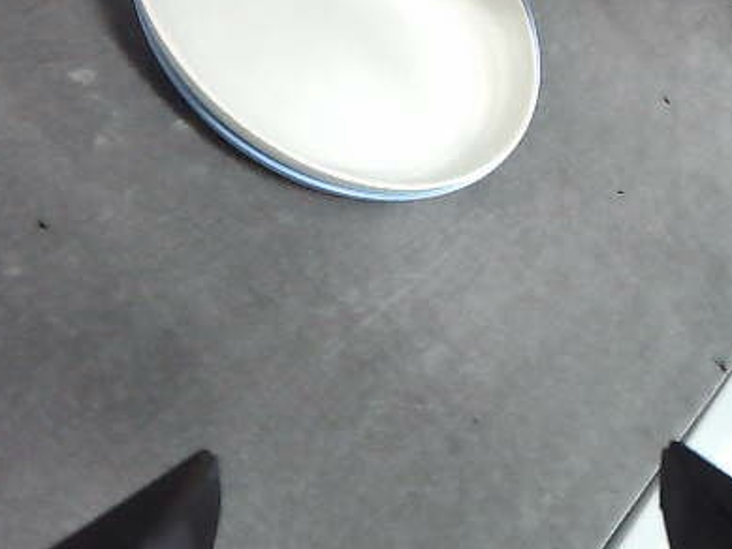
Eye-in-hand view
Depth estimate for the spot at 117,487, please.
roughly 0.316 metres
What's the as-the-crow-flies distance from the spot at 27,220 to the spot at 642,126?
roughly 0.329 metres
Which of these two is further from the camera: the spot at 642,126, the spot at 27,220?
the spot at 642,126
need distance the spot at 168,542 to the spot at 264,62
roughly 0.319 metres
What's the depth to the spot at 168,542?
roughly 0.105 metres
